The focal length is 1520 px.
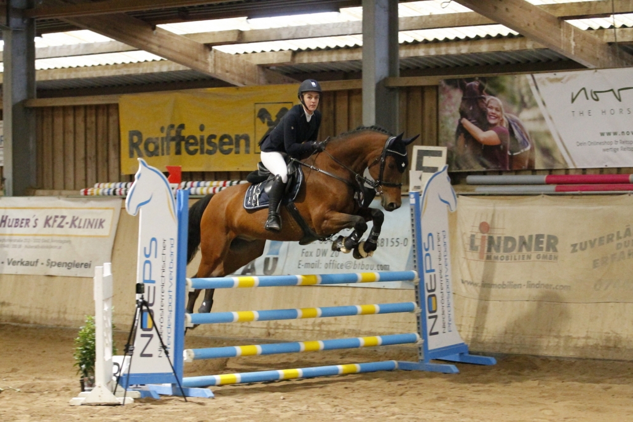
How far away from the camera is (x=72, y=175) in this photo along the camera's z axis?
2248 cm

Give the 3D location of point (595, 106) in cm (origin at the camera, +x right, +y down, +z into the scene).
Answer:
(283, -106, 1548)

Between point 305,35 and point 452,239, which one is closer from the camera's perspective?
point 452,239

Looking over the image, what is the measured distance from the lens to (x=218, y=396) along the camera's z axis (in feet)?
33.0

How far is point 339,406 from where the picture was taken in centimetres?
932

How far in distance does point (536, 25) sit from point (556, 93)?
1404 millimetres

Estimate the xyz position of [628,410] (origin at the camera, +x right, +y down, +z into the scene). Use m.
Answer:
(1.83, 1.17, 8.91)

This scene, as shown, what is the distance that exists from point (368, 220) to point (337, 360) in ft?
6.92

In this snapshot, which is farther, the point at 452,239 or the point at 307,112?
the point at 452,239

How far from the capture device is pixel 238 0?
19.3 meters

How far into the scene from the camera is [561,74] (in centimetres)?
1584

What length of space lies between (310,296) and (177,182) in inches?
163

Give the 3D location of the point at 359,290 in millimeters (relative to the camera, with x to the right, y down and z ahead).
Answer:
(413, 767, 14727)

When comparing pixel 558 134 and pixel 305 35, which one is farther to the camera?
pixel 305 35

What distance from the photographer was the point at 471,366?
40.4ft

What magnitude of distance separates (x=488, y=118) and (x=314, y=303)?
10.2ft

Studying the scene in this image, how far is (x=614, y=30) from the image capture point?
18.5 m

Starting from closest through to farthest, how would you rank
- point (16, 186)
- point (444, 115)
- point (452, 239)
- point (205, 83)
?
point (452, 239), point (444, 115), point (16, 186), point (205, 83)

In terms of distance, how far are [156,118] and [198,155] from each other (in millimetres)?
904

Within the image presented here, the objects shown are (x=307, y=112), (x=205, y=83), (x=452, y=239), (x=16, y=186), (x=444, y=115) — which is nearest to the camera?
(x=307, y=112)

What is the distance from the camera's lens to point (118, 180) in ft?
71.6

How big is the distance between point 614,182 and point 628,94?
90cm

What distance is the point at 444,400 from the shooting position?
9664mm
